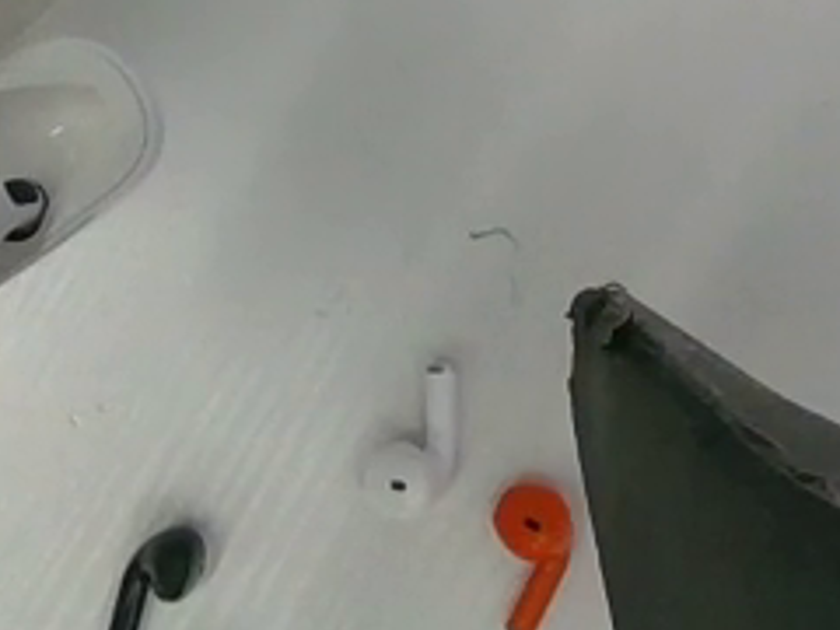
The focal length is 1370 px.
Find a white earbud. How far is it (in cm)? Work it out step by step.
Pixel: (411, 470)
Endpoints: (382, 508), (456, 401)
Size in pixels = √((456 − 382)² + (508 − 401)²) = 130 px
Physical size ≈ 2.7 cm
Depth = focal length × physical size ÷ size in pixels = 1370 × 2.7 ÷ 130 = 28.5 cm
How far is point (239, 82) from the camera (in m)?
0.295
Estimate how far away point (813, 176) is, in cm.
29.2
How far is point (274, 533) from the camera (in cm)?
28.9
